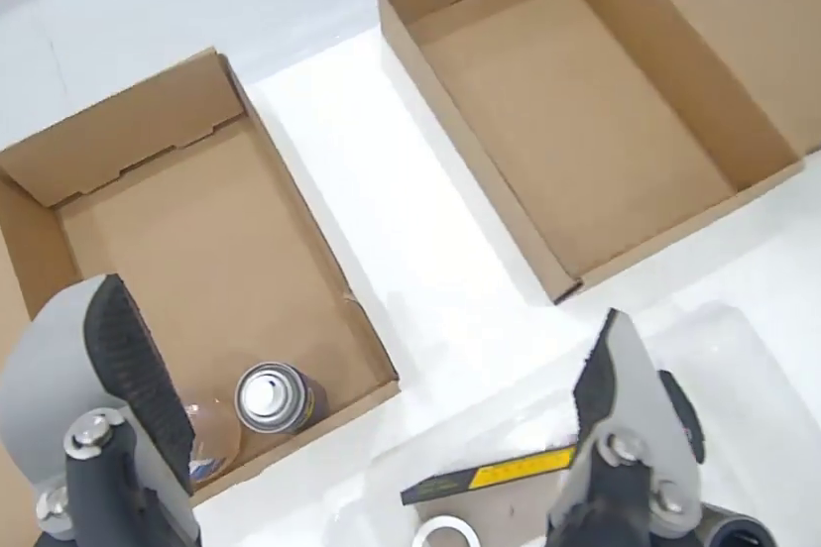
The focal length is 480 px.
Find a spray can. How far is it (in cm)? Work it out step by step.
Position in the image: (269, 398)
Edge pixels: (281, 363), (281, 434)
Size in pixels = 434 - 363 = 71 px
True size ≈ 4.3 cm
Depth = focal length × true size / size in pixels = 480 × 4.3 / 71 = 29.1 cm
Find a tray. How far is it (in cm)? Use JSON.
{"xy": [777, 403], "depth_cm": 28.4}
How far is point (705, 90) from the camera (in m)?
0.399
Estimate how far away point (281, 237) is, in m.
0.418
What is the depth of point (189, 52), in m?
1.483
